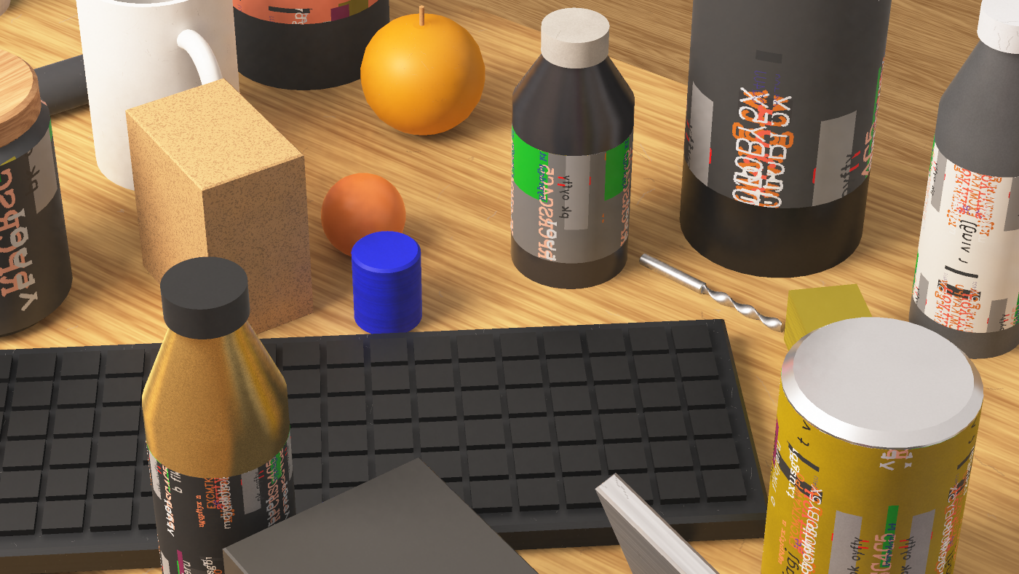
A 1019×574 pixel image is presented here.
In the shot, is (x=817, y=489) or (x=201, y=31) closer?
(x=817, y=489)

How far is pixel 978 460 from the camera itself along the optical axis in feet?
3.152

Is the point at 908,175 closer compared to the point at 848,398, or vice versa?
the point at 848,398

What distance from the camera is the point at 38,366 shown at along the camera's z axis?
98.0 cm

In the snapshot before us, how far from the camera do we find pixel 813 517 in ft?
2.755

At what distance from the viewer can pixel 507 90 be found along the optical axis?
1.188m

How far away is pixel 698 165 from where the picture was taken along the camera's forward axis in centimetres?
105.1

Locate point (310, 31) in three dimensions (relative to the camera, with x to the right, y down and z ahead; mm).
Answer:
(-102, -131, 1166)

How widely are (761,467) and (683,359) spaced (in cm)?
6.2

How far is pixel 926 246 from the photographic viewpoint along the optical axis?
1.000 m

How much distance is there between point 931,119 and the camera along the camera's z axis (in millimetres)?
2679

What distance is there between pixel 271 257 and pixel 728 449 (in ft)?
0.727

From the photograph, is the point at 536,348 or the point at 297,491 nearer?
the point at 297,491

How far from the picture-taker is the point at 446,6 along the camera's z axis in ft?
4.122

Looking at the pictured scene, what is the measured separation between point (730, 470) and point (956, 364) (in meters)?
0.127

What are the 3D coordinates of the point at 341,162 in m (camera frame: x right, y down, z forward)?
(-0.084, -0.062, 1.135)

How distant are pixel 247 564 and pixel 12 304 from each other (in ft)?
0.874
